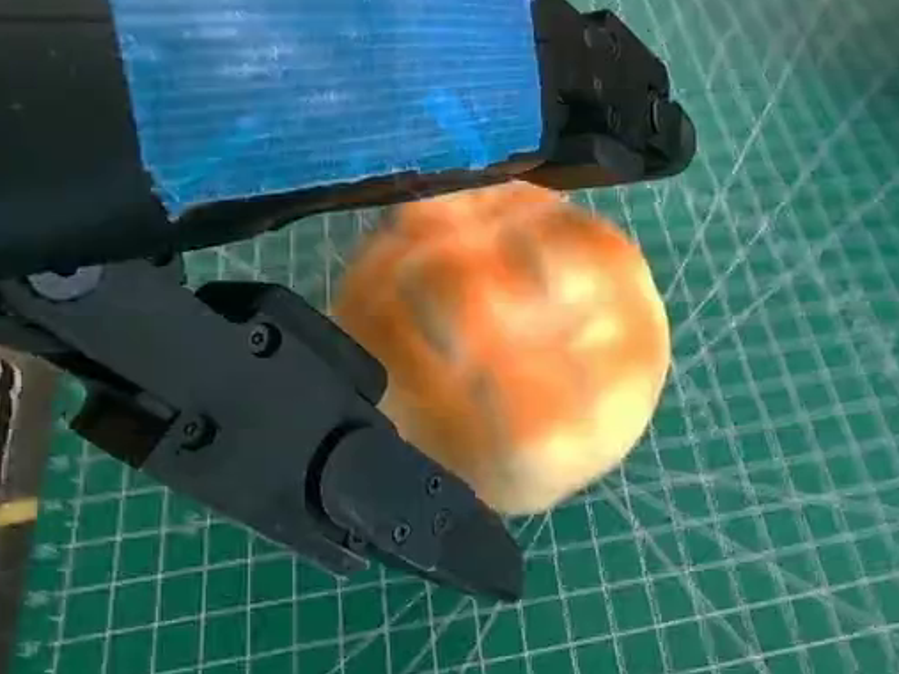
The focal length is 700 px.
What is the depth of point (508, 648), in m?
0.144
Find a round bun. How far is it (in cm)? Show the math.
Pixel: (502, 339)
Endpoints: (380, 226), (641, 437)
Size in the image = √((641 − 380)² + (437 − 226)²) = 336 px
Physical size ≈ 6.1 cm
Distance from the camera = focal length × physical size / size in the image = 700 × 6.1 / 336 = 12.7 cm
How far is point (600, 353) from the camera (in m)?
0.120
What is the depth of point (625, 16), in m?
0.244
